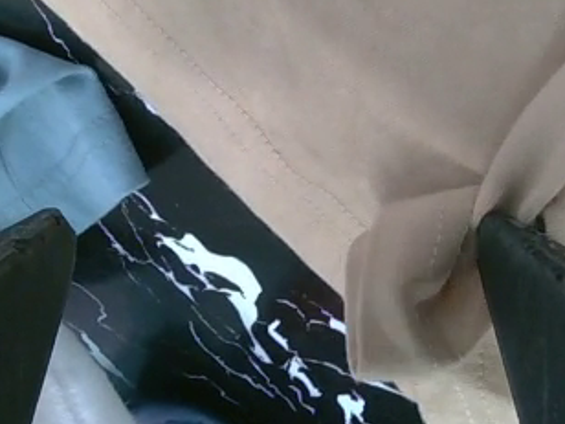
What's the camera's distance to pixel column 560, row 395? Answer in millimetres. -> 111 mm
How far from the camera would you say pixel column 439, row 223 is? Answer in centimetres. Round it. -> 15 cm
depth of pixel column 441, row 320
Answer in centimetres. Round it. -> 16 cm
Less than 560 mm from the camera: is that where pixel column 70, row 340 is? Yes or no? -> Yes
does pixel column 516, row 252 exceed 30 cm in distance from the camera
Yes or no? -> No
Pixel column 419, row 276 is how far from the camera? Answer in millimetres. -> 160 mm
